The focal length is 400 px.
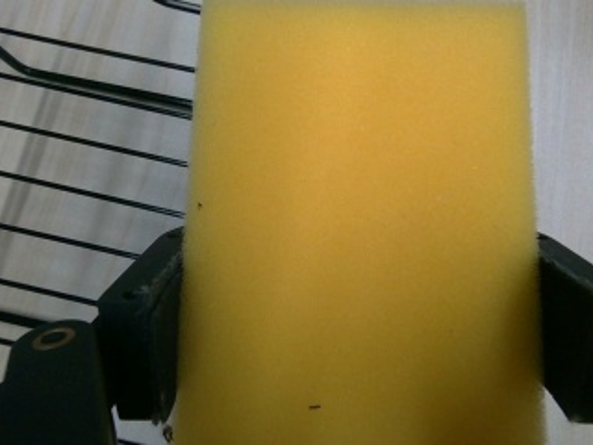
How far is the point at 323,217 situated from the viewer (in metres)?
0.07

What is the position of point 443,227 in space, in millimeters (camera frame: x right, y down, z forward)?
(27, 1, 73)

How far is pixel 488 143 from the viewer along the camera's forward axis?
0.245 ft

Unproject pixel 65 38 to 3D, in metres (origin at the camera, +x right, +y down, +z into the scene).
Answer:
(-0.106, -0.085, 0.189)

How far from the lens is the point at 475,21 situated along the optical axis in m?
0.08

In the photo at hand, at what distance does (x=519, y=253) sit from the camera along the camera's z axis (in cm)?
7.6

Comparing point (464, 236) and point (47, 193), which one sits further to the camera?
point (47, 193)

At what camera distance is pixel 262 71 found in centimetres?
7.5

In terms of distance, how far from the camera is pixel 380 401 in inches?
2.78

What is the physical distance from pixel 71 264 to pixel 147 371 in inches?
4.82

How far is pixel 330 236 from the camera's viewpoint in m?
0.07

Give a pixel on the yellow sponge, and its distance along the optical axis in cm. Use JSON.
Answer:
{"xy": [358, 223], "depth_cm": 7.2}

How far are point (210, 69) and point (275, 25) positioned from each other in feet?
0.05

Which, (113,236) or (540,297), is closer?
(540,297)

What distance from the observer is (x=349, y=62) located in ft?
0.24

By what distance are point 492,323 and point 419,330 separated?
0.046 feet

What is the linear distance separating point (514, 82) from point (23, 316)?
0.19 m
